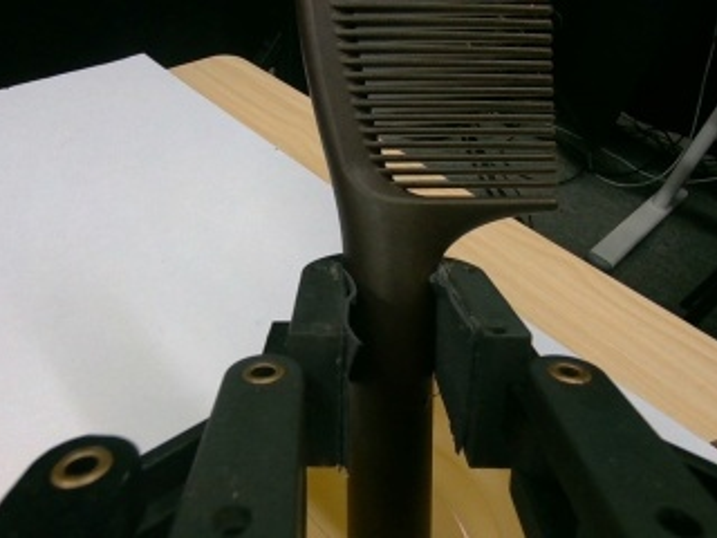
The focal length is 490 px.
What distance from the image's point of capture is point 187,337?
244 millimetres

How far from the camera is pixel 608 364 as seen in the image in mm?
281

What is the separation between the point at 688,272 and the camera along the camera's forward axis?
49.56 inches

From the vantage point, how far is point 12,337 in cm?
23.4

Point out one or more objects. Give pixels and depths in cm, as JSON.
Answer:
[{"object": "dark brown comb", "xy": [435, 124], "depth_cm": 8.2}]

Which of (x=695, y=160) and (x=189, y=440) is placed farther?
(x=695, y=160)

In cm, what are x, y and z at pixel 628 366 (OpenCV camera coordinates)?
(15.4, 5.6, 28.0)

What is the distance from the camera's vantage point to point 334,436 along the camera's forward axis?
0.074 meters

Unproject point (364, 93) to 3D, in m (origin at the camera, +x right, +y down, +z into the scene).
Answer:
(0.001, -0.029, 0.080)

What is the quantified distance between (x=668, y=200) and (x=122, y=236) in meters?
1.482

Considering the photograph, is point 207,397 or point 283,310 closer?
point 207,397

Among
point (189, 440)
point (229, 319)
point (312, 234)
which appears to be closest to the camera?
point (189, 440)

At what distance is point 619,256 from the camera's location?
1.232 meters

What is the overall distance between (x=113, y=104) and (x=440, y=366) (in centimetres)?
39.6

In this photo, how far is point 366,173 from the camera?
0.265 ft

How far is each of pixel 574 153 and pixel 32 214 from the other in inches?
63.40

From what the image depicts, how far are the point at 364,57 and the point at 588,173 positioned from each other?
1.635m

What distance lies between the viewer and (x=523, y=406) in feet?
0.225
